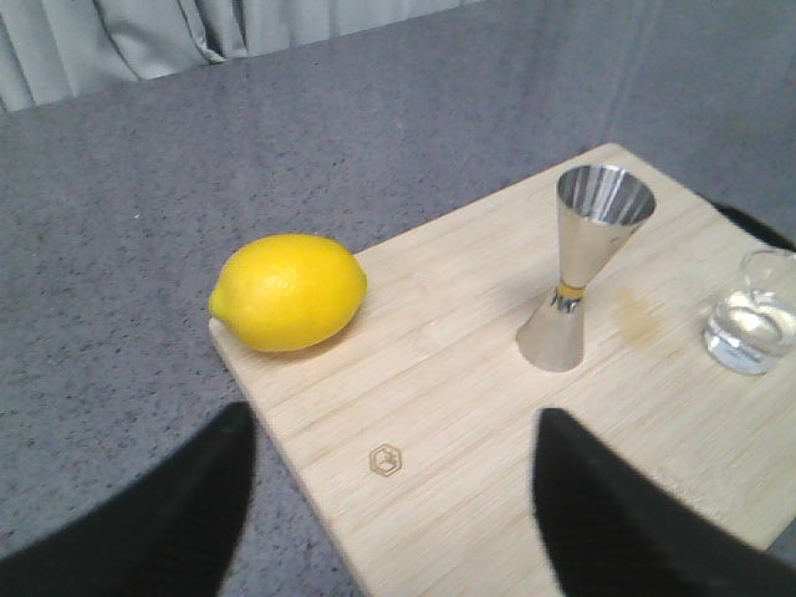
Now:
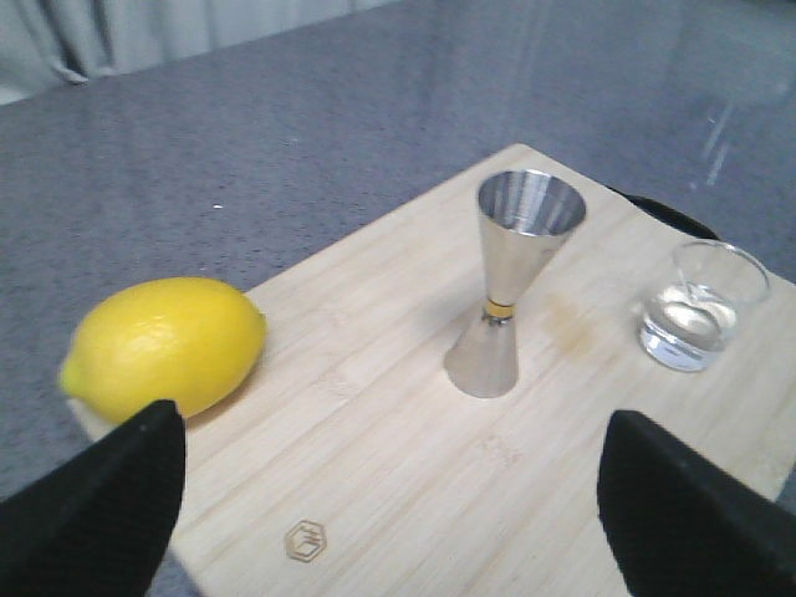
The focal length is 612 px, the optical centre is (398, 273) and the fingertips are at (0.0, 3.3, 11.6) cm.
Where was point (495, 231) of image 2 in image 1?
[571, 219]
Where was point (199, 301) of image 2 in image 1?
[318, 254]
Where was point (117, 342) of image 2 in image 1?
[255, 278]
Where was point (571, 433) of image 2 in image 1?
[624, 412]
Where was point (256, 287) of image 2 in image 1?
[359, 253]
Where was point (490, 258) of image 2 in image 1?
[565, 243]
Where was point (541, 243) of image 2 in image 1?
[611, 232]
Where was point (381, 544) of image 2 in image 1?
[446, 473]
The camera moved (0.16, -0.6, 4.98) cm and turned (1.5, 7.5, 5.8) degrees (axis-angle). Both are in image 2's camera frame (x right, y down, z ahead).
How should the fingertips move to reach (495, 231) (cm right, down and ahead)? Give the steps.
In image 1: (571, 219)
Lens distortion: small, but there's too little parallax to triangulate reliably
Depth by eye: about 24.7 cm
Right of the camera = (x - centre x) * depth / focal length = (495 - 398) * 24.7 / 612 = 3.9 cm
Down from the camera = (y - centre y) * depth / focal length = (231 - 273) * 24.7 / 612 = -1.7 cm
Offset = (right, down, depth) - fingertips = (3.9, -1.7, 24.7) - (0.0, 3.3, 11.6) = (3.9, -5.0, 13.1) cm
Would the fingertips close on that exact spot? no
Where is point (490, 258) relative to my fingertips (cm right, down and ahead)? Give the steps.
In image 1: (565, 243)
Lens distortion: small, but there's too little parallax to triangulate reliably
Depth by eye: about 26.2 cm
Right of the camera = (x - centre x) * depth / focal length = (490 - 398) * 26.2 / 612 = 3.9 cm
Down from the camera = (y - centre y) * depth / focal length = (258 - 273) * 26.2 / 612 = -0.6 cm
Offset = (right, down, depth) - fingertips = (3.9, -0.6, 26.2) - (0.0, 3.3, 11.6) = (3.9, -3.9, 14.6) cm
Would the fingertips close on that exact spot? no
